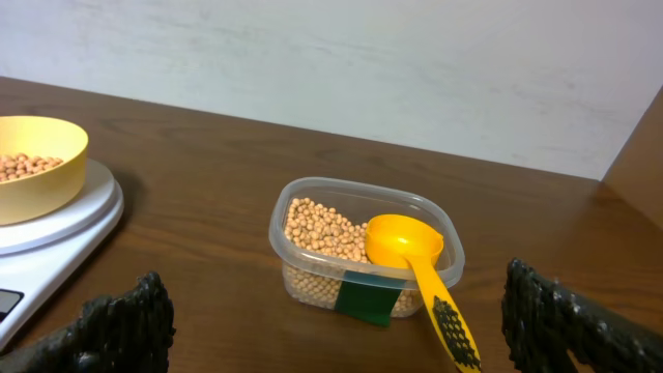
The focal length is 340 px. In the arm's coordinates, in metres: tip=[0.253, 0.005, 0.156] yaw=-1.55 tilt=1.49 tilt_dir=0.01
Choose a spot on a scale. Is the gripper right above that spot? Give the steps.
Scale: pixel (47, 244)
Going straight down, the gripper lands: below the picture
Error right in the picture ≈ -0.207 m
Error up in the picture ≈ 0.140 m
Picture right, in the arm's axes = (cos(yaw), sin(yaw)) = (cos(-1.55), sin(-1.55)) = (0.021, -1.000)
Picture up, in the arm's axes = (-sin(yaw), cos(yaw)) = (1.000, 0.021)
Move = error right × picture right + error up × picture up = -0.207 × (0.021, -1.000) + 0.140 × (1.000, 0.021) = (0.136, 0.210) m
Goal = tip + move = (0.253, 0.005) + (0.136, 0.210) = (0.389, 0.215) m
Distance to move = √(0.136² + 0.210²) = 0.250 m
Lined up (within 0.02 m)? 0.250 ≥ 0.02, so no
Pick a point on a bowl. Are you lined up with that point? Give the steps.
Bowl: pixel (39, 136)
Going straight down, the gripper lands: below the picture
Error right in the picture ≈ -0.264 m
Error up in the picture ≈ 0.227 m
Picture right, in the arm's axes = (cos(yaw), sin(yaw)) = (cos(-1.55), sin(-1.55)) = (0.021, -1.000)
Picture up, in the arm's axes = (-sin(yaw), cos(yaw)) = (1.000, 0.021)
Move = error right × picture right + error up × picture up = -0.264 × (0.021, -1.000) + 0.227 × (1.000, 0.021) = (0.221, 0.269) m
Goal = tip + move = (0.253, 0.005) + (0.221, 0.269) = (0.474, 0.274) m
Distance to move = √(0.221² + 0.269²) = 0.348 m
Lined up (within 0.02 m)? 0.348 ≥ 0.02, so no
